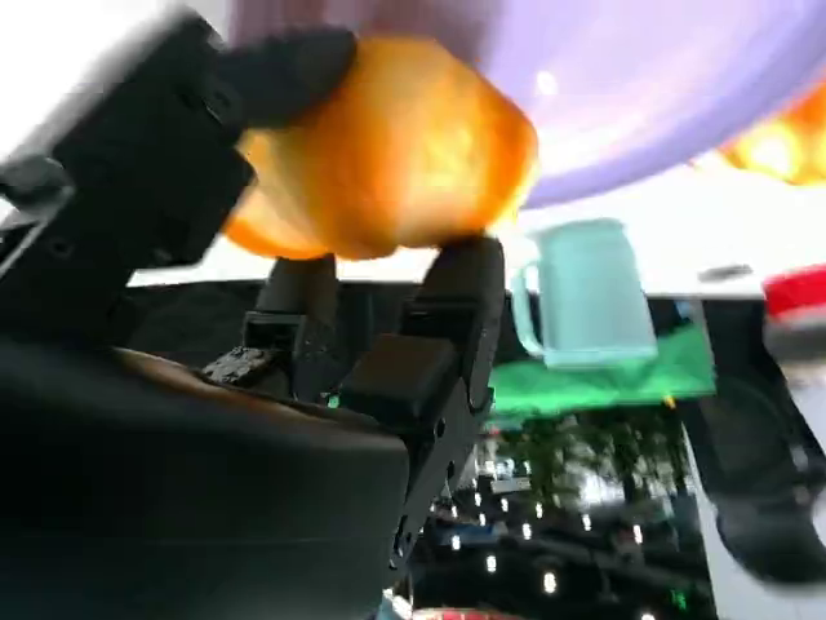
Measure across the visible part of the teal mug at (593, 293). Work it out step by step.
Real size ≈ 9.0 cm
Endpoints: (513, 312), (640, 283)
Apparent size = √((640 - 513)² + (312 - 283)²) = 130 px
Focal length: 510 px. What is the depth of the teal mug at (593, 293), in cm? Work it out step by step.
Depth = focal length · real size / apparent size = 510 · 9.0 / 130 = 35.3 cm
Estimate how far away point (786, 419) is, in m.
1.115
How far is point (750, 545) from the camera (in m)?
1.095
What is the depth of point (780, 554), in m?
1.071
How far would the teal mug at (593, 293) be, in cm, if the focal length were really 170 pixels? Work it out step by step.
Depth = focal length · real size / apparent size = 170 · 9.0 / 130 = 11.8 cm
